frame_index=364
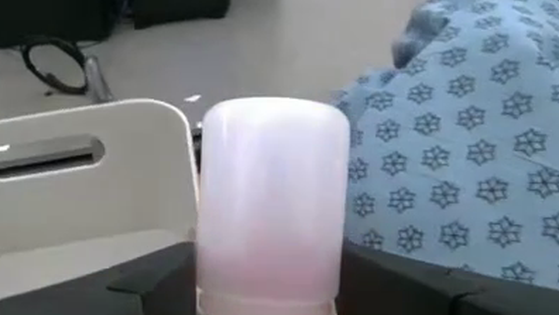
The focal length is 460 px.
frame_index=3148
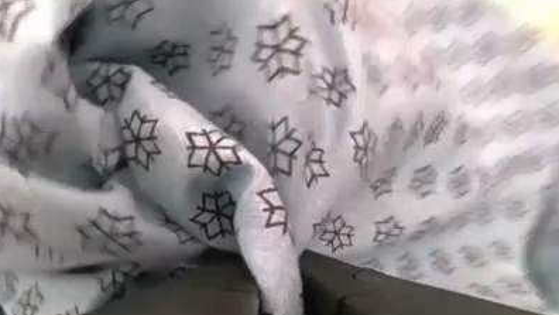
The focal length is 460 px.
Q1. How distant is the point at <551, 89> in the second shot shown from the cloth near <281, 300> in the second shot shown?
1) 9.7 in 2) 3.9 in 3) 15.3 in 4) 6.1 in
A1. 4

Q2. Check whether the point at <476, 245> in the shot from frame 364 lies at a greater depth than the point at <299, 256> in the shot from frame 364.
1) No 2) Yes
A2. 2

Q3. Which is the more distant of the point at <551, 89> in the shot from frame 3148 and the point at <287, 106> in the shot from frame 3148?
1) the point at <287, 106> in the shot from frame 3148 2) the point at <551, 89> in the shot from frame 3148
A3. 2

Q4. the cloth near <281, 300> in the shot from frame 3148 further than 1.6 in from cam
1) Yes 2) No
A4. 1

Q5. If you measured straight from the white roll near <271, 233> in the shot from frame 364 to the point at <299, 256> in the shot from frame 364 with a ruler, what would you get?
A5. 0.3 in

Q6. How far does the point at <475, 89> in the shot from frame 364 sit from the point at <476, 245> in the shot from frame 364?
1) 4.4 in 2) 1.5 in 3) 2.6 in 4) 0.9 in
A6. 3

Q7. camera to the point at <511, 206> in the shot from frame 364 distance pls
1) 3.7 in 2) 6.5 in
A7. 2

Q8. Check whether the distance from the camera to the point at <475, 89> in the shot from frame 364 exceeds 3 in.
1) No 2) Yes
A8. 2

